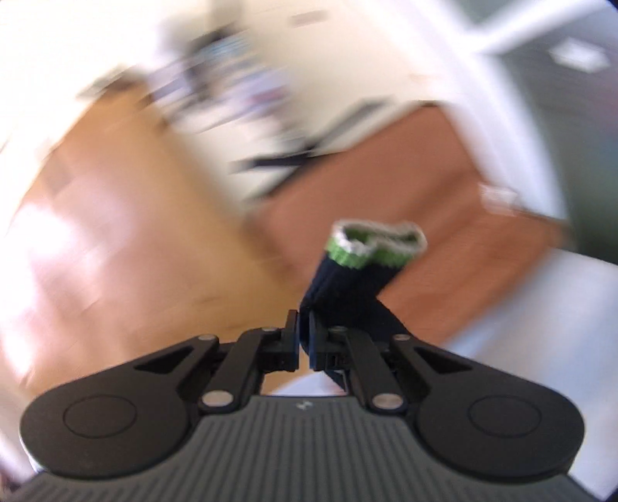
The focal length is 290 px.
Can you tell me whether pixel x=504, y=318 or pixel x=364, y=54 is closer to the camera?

Pixel x=504, y=318.

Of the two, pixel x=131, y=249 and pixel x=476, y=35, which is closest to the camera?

Pixel x=476, y=35.

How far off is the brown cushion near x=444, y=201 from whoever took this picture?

362 millimetres.

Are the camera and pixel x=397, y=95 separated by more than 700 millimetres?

No.

